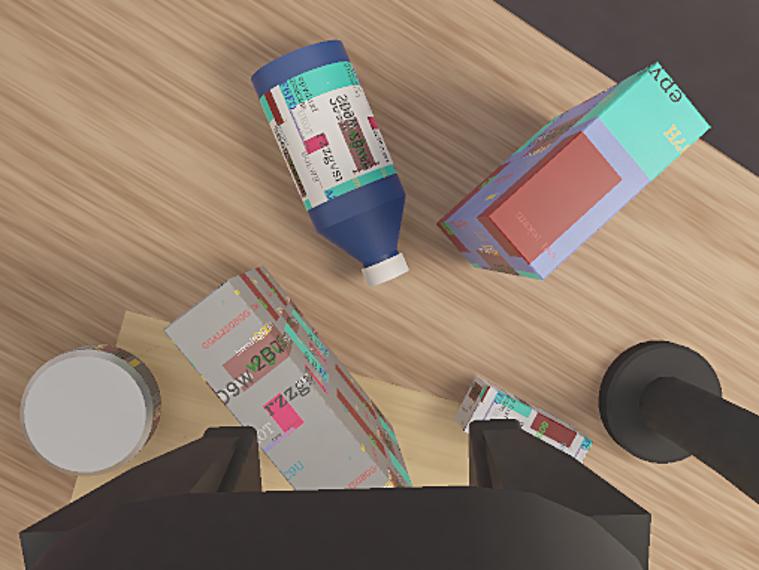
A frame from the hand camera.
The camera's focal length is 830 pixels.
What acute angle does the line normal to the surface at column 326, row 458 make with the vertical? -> 0 deg.
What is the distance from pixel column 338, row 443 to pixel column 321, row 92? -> 23.9 cm.
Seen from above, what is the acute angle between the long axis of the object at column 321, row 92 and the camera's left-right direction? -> 67 deg.
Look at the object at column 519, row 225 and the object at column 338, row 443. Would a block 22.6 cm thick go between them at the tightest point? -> No.
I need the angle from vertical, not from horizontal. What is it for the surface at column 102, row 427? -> 90 deg.
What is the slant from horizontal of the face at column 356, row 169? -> 11 deg.
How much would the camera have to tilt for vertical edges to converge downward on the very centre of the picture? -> 5 deg.
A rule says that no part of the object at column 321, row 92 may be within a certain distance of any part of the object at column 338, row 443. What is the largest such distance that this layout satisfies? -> 4.4 cm.
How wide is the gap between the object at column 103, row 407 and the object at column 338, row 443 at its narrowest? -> 7.0 cm.
